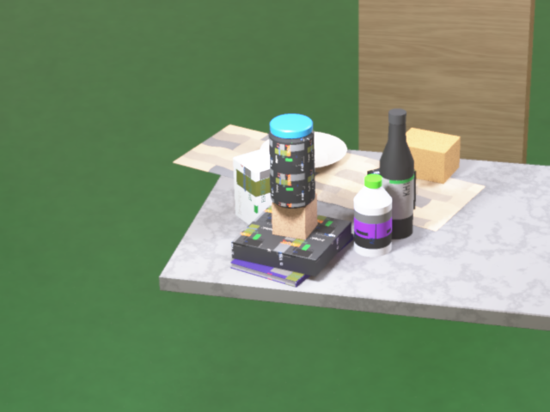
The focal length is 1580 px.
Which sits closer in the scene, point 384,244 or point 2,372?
point 384,244

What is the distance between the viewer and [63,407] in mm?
3959

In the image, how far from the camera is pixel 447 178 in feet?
9.713

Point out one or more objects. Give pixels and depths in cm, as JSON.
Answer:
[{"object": "box", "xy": [434, 154], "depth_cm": 293.2}, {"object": "bottle", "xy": [372, 219], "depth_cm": 267.8}]

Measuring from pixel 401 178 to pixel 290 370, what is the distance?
1463 millimetres

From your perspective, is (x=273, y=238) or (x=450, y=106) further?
(x=450, y=106)

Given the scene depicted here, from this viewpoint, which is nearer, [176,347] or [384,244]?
[384,244]

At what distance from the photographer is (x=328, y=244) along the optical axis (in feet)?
8.740

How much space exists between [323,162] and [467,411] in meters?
1.117

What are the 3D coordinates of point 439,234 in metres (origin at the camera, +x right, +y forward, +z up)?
(0.289, 2.777, -0.051)

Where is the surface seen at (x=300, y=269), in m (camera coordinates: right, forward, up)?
(0.042, 2.641, -0.107)

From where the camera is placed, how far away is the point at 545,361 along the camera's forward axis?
4.091m

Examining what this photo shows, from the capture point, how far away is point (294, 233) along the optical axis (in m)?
2.681

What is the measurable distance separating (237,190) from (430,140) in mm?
400

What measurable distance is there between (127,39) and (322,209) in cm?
345.5

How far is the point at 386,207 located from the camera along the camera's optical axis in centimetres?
267.6

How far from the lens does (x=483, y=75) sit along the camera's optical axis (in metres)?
4.353

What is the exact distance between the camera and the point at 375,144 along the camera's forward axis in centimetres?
452.8
